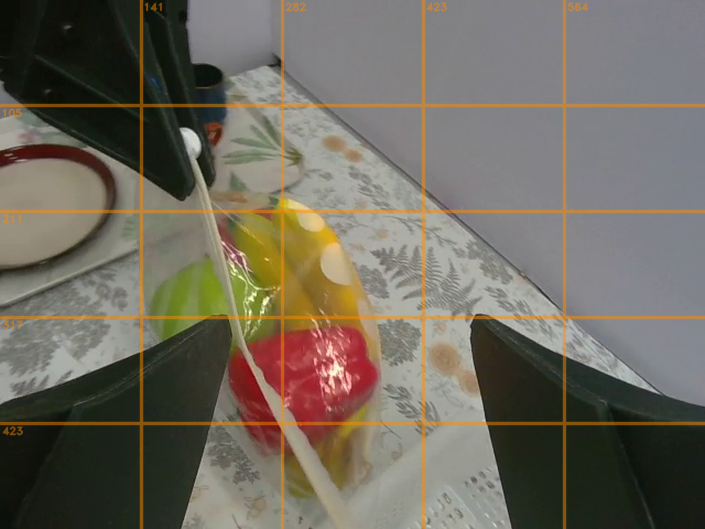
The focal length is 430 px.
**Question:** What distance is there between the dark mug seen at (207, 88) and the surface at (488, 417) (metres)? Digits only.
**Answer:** 0.612

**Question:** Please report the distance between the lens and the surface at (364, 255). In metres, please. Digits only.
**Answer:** 0.582

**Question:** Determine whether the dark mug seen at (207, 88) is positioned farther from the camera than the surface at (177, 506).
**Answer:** yes

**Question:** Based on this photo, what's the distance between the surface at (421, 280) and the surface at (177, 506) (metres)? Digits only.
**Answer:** 0.487

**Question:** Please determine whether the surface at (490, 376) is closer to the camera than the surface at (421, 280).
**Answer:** yes

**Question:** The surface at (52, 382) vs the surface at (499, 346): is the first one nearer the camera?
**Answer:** no

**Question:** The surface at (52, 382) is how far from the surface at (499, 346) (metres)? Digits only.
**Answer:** 0.474

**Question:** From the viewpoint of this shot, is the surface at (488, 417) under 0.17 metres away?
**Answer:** yes

